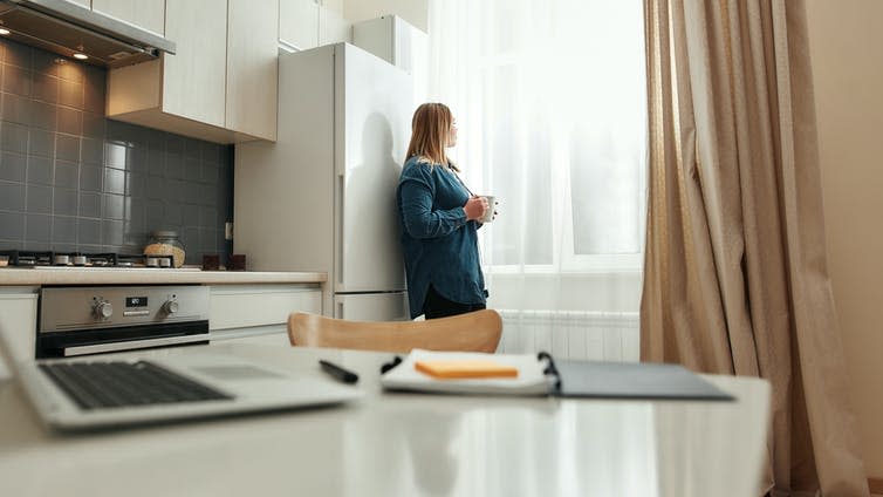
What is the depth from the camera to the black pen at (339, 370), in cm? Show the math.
Opposite edges: (318, 362), (358, 381)
Real size across the view ≈ 4.7 cm
Size in the image = √((358 − 318)² + (381 − 362)²) = 44 px
Focal length ≈ 650 px
Distance from the camera = focal length × real size ÷ size in the image = 650 × 4.7 ÷ 44 = 69.4 cm
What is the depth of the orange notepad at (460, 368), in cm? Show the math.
Opposite edges: (415, 369), (518, 369)
Real size across the view ≈ 10.4 cm
Size in the image = 518 − 415 = 103 px
Distance from the camera = focal length × real size ÷ size in the image = 650 × 10.4 ÷ 103 = 65.6 cm
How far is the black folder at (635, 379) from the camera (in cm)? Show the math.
Opposite edges: (545, 374), (727, 392)
Real size across the view ≈ 19.0 cm
Size in the image = √((727 − 545)² + (392 − 374)²) = 183 px
Distance from the camera = focal length × real size ÷ size in the image = 650 × 19.0 ÷ 183 = 67.5 cm
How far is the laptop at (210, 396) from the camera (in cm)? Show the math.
Opposite edges: (30, 402), (352, 387)
Real size across the view ≈ 26.9 cm
Size in the image = √((352 − 30)² + (402 − 387)²) = 322 px
Distance from the camera = focal length × real size ÷ size in the image = 650 × 26.9 ÷ 322 = 54.3 cm
